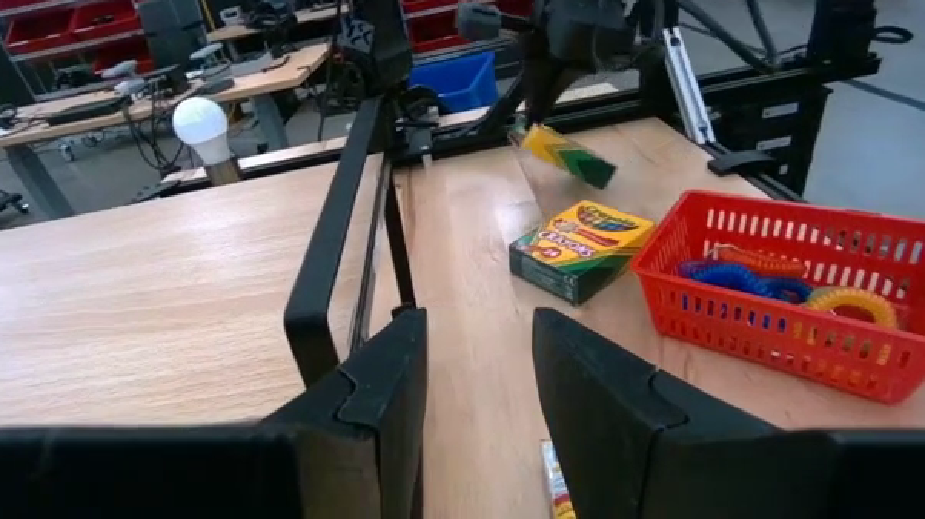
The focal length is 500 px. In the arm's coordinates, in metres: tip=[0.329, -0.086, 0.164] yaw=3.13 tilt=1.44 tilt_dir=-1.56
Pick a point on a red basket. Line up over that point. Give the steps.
Red basket: at (858, 247)
Spot straight below the gripper: (501, 422)
Gap right in the picture ≈ 0.233 m
Gap up in the picture ≈ 0.188 m
Picture right, in the arm's axes = (cos(yaw), sin(yaw)) = (cos(3.13), sin(3.13)) = (-1.000, 0.012)
Picture up, in the arm's axes = (-sin(yaw), cos(yaw)) = (-0.012, -1.000)
Move = gap right * picture right + gap up * picture up = 0.233 * (-1.000, 0.012) + 0.188 * (-0.012, -1.000) = (-0.235, -0.185) m
Target = tip + move = (0.329, -0.086) + (-0.235, -0.185) = (0.094, -0.271) m
Length of the move = sqrt((-0.235)^2 + (-0.185)^2) = 0.299 m
Lined up already (within 0.02 m)? 0.299 >= 0.02, so no
